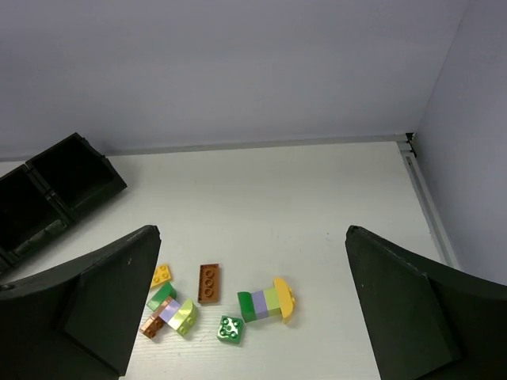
end effector tip to the lime-and-green brick at [243, 296] distance - 34 centimeters
TCP lateral offset to the small square green brick at [230, 332] - 3 centimeters left
the small square green brick at [230, 332] depth - 45 centimeters
